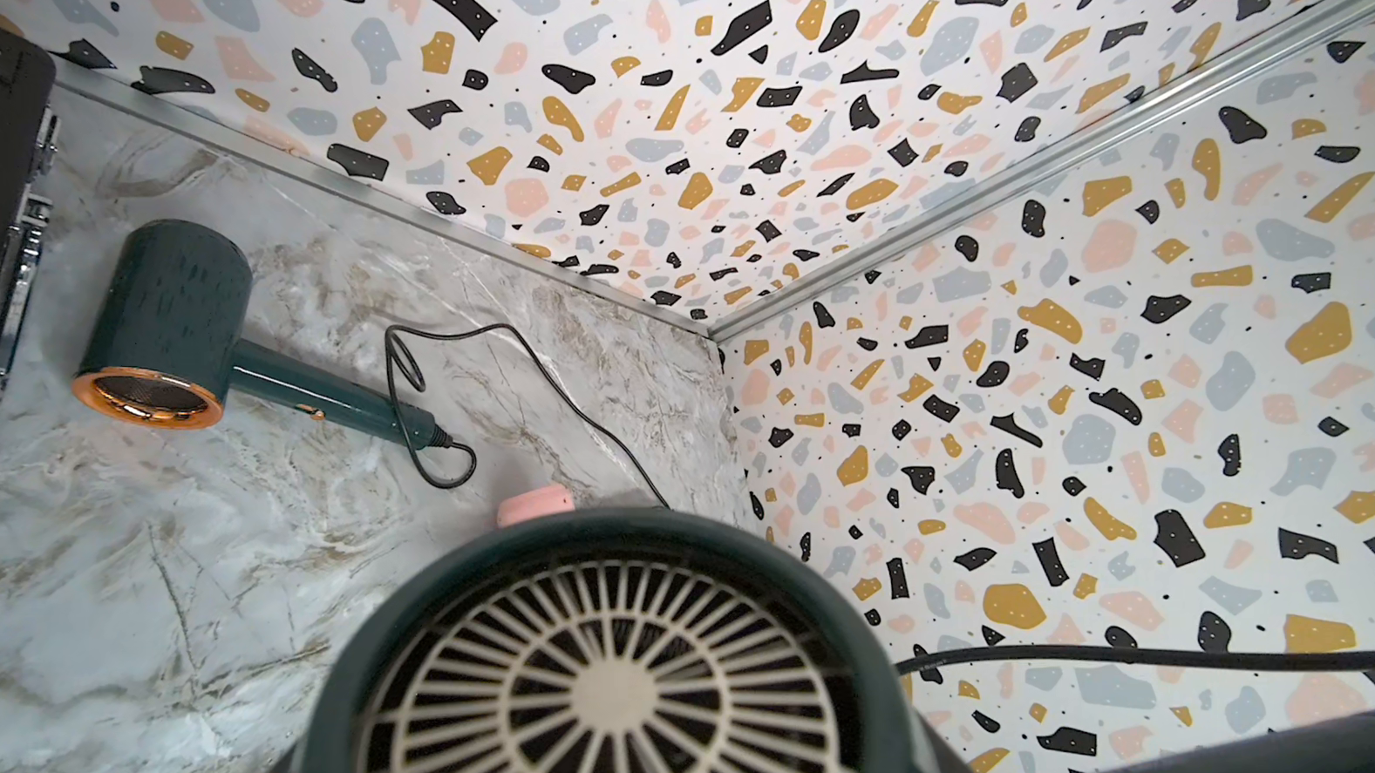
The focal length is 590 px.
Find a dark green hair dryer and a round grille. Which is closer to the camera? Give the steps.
Dark green hair dryer: pixel (166, 361), depth ≈ 34.1 cm
Round grille: pixel (613, 723), depth ≈ 7.2 cm
Depths: 7.2 < 34.1
Closer: round grille
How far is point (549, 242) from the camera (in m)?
0.76
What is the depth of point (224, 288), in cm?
38.7
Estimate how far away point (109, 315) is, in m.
0.34
